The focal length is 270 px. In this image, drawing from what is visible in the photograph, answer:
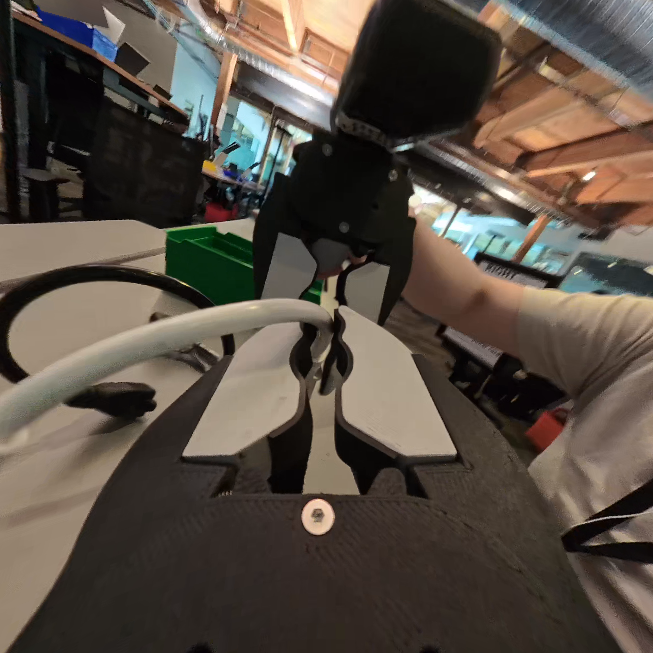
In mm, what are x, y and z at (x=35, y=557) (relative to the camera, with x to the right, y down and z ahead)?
(-166, 132, 156)

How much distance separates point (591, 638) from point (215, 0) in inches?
270.12

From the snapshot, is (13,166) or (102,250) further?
(13,166)

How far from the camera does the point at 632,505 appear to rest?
280mm

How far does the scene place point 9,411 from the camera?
0.067 meters

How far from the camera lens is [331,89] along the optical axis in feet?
15.417

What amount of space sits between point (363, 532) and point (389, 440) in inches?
0.90

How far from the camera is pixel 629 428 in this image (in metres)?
0.310

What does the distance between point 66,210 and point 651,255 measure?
8239mm

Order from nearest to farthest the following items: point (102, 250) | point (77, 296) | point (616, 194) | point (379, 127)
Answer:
point (379, 127), point (77, 296), point (102, 250), point (616, 194)

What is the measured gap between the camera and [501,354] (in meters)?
0.777

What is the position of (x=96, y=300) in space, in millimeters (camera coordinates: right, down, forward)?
(-323, -36, 384)

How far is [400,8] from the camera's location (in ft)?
0.239

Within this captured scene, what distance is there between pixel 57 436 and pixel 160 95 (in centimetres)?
304.6

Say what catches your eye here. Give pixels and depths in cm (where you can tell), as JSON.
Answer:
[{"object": "white cord", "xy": [176, 336]}, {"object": "green box", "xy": [208, 269], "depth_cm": 46.9}]

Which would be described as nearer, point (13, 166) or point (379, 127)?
point (379, 127)

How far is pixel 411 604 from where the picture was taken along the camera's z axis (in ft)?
0.133

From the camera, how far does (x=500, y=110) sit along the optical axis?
14.378 ft
